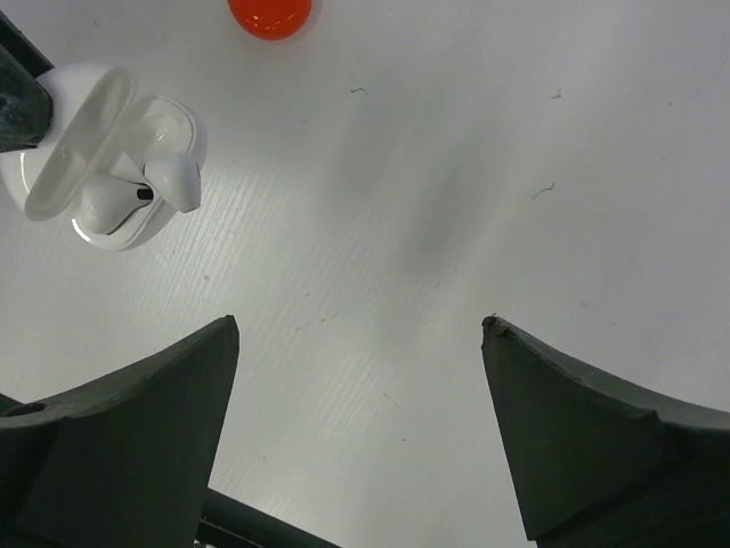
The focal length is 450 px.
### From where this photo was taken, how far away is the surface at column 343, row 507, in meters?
~0.340m

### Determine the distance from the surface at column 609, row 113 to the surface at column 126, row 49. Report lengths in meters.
~0.306m

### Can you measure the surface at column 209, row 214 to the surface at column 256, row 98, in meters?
~0.080m

